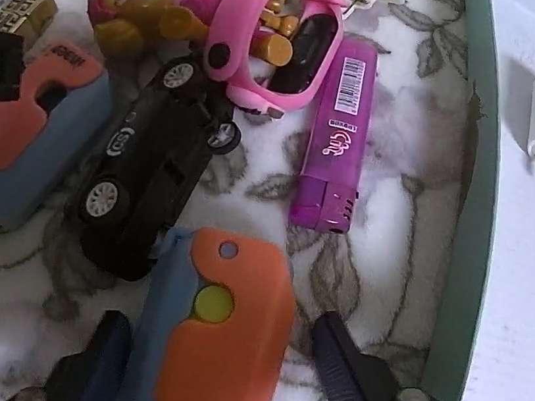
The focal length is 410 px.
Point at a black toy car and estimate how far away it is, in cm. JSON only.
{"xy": [135, 191], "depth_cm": 10.7}
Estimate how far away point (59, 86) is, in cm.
12.9
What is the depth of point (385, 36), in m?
0.159
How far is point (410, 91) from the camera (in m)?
0.149
